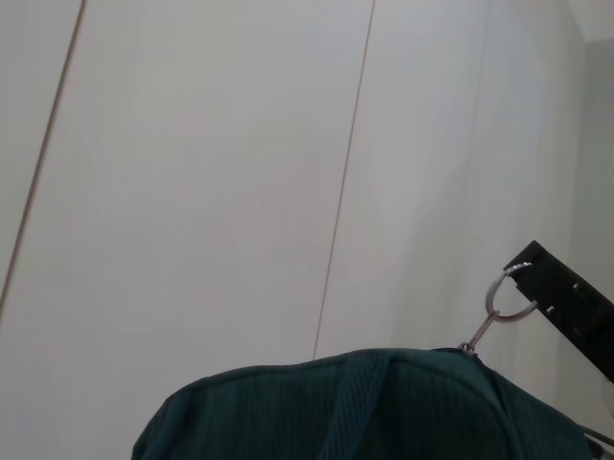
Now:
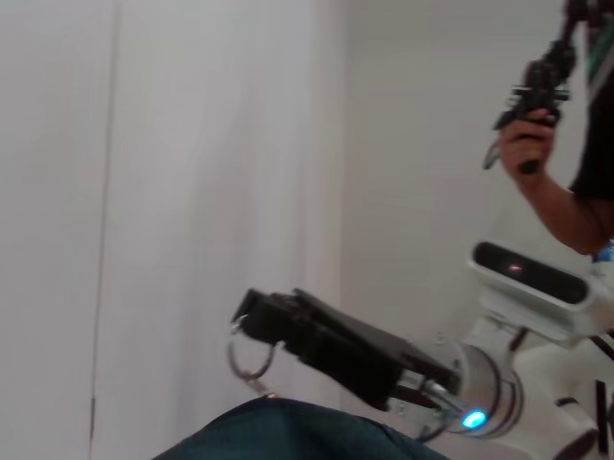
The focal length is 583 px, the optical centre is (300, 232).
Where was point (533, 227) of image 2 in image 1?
out of view
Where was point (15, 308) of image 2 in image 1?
[257, 307]
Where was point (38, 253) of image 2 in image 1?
[280, 265]
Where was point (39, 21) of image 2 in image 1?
[306, 77]
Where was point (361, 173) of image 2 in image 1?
[596, 244]
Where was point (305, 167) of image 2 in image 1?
[531, 229]
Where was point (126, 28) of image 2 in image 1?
[373, 85]
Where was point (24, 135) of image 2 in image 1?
[283, 167]
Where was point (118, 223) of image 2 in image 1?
[344, 252]
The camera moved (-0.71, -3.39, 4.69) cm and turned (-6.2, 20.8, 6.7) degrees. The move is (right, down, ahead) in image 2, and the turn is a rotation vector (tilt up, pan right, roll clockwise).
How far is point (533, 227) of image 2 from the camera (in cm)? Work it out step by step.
Same point in image 1: out of view, so can't triangulate
Depth by eye ~ 149.7 cm
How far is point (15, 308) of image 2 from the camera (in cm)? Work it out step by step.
Same point in image 1: (257, 307)
Lens distortion: small
With the camera's turn undone = (257, 307) rotated by (6.2, -20.8, -6.7) degrees = (36, 265)
Disparity in y = 265 - 308 = -43 px
Pixels from centre = 265 - 232 = 33 px
Depth = (focal length * move down - pixels from centre * move ahead) / disparity = (583 * (-3.39) - 33 * 4.69) / (-43) = (-1976.37 - 154.77) / (-43) = -2131.14 / (-43) = 49.6 cm
